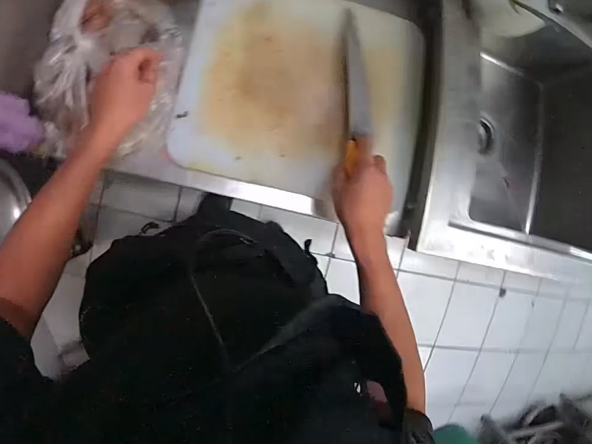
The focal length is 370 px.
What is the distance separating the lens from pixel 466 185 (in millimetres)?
577

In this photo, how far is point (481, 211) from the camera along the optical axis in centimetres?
87.7

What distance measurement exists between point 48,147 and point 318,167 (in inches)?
18.32

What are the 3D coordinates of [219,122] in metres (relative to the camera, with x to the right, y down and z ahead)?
(-0.115, -0.154, 0.550)

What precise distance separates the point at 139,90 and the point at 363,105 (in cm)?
34.3

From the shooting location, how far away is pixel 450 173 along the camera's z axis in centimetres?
55.9

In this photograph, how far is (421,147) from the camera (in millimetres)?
589

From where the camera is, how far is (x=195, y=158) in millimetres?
549

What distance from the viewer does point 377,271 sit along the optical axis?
45.1cm

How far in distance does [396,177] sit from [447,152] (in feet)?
0.320

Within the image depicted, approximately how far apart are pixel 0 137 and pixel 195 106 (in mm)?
304

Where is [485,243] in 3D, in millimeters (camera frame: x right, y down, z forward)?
(338, 41, 591)

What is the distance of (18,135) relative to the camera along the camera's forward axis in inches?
16.65

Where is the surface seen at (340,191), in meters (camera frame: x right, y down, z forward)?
(0.061, -0.040, 0.497)

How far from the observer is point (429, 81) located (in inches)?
22.52

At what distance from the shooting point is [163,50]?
0.518 metres

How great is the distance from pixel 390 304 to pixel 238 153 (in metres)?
0.314

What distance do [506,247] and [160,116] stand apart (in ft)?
2.139
